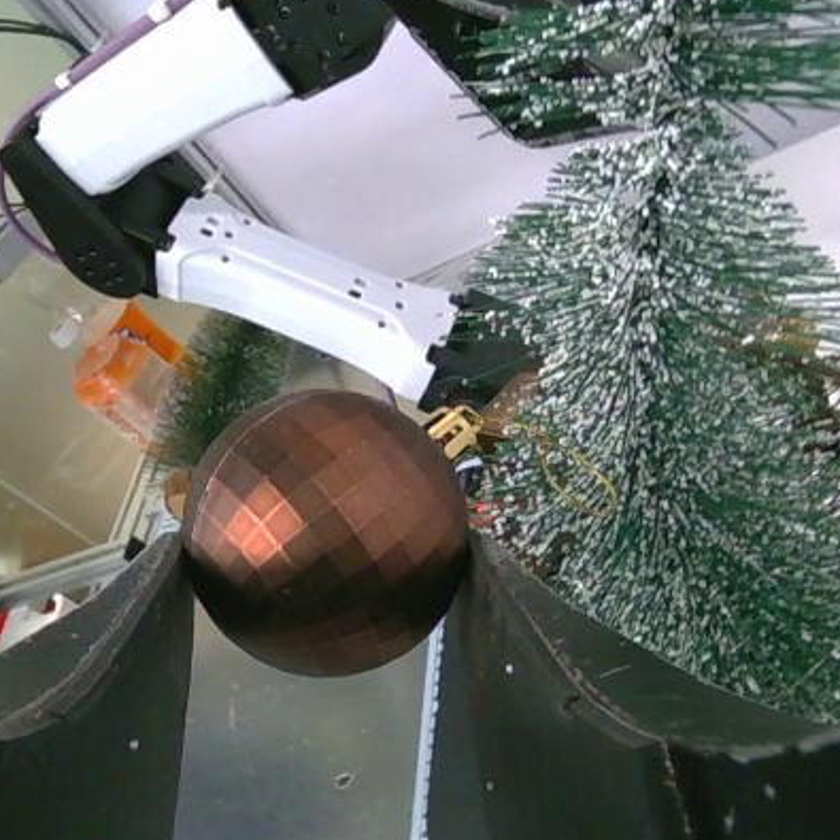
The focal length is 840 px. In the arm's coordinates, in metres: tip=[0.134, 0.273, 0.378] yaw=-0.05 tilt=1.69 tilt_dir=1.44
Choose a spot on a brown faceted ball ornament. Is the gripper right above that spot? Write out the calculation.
Brown faceted ball ornament: at (324, 536)
Where the gripper would land: (330, 546)
Error right in the image ≈ 0.011 m
Error up in the image ≈ -0.014 m
Image right, in the arm's axes = (cos(yaw), sin(yaw)) = (cos(-0.05), sin(-0.05)) = (0.999, -0.050)
Image up, in the arm's axes = (-sin(yaw), cos(yaw)) = (0.050, 0.999)
Move = error right × image right + error up × image up = 0.011 × (0.999, -0.050) + (-0.014) × (0.050, 0.999) = (0.010, -0.015) m
Goal = tip + move = (0.134, 0.273) + (0.010, -0.015) = (0.144, 0.258) m
Distance to move = √(0.010² + (-0.015)²) = 0.018 m
Lined up (within 0.02 m)? 0.018 < 0.02, so yes
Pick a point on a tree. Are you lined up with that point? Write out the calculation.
Tree: at (679, 458)
Where the gripper would land: (330, 546)
Error right in the image ≈ 0.057 m
Error up in the image ≈ 0.039 m
Image right, in the arm's axes = (cos(yaw), sin(yaw)) = (cos(-0.05), sin(-0.05)) = (0.999, -0.050)
Image up, in the arm's axes = (-sin(yaw), cos(yaw)) = (0.050, 0.999)
Move = error right × image right + error up × image up = 0.057 × (0.999, -0.050) + 0.039 × (0.050, 0.999) = (0.059, 0.036) m
Goal = tip + move = (0.134, 0.273) + (0.059, 0.036) = (0.193, 0.309) m
Distance to move = √(0.059² + 0.036²) = 0.069 m
Lined up (within 0.02 m)? 0.069 ≥ 0.02, so no
